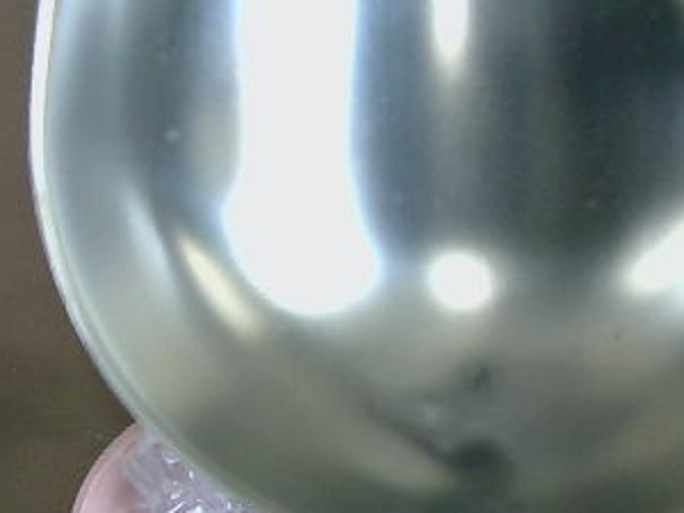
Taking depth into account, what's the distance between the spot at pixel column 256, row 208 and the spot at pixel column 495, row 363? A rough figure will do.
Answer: My estimate is 3 cm.
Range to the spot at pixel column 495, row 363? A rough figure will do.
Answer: It's roughly 13 cm from the lens.
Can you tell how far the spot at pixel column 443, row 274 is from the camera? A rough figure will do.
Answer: 13 cm, roughly.
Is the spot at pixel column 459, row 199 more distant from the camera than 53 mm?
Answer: yes
